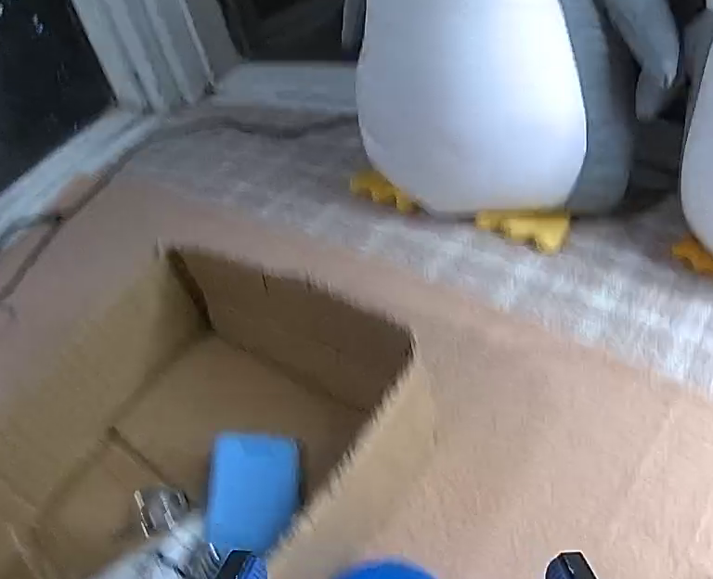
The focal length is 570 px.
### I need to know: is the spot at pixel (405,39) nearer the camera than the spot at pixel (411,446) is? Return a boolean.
False

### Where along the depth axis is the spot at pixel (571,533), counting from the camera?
Around 19.7 centimetres.

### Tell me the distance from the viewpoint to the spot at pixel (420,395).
Around 20.4 centimetres.

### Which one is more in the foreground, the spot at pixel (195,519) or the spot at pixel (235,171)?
The spot at pixel (195,519).

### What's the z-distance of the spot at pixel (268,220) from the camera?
Around 40.4 centimetres.

